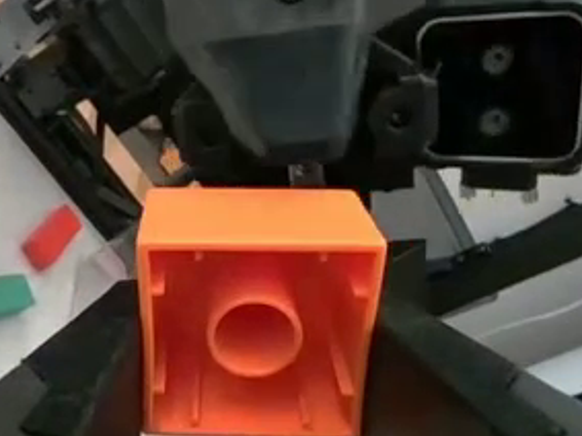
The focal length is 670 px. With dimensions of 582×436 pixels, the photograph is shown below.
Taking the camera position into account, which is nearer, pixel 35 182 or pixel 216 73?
pixel 216 73

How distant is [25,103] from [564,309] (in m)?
2.978

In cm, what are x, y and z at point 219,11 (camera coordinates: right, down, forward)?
(-1.5, -4.3, 13.7)

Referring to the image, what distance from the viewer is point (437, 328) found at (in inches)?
3.55

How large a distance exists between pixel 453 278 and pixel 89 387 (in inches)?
23.74

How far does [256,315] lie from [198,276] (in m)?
0.011

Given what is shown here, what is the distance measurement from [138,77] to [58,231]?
0.143m

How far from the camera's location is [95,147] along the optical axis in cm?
64.9

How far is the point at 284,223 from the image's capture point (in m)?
0.090

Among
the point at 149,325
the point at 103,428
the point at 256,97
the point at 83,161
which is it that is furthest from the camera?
the point at 83,161

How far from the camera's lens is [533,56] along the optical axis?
19.5cm

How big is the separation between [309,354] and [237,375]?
0.036ft

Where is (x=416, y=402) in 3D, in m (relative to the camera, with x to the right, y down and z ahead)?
(0.013, 0.020, 0.078)

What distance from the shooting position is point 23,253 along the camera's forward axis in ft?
1.599

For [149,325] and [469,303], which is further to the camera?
[469,303]

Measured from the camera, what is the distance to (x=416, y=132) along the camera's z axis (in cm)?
19.1

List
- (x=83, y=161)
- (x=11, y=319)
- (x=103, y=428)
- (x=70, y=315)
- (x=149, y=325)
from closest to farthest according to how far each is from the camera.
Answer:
(x=103, y=428)
(x=149, y=325)
(x=11, y=319)
(x=70, y=315)
(x=83, y=161)

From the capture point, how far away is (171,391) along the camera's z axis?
96 millimetres

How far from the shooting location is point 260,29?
0.434 feet

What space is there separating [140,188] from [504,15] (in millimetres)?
565

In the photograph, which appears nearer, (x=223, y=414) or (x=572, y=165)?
(x=223, y=414)

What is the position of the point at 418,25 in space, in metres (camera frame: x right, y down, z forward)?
(0.035, -0.054, 0.194)

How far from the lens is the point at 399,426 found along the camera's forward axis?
3.24 inches
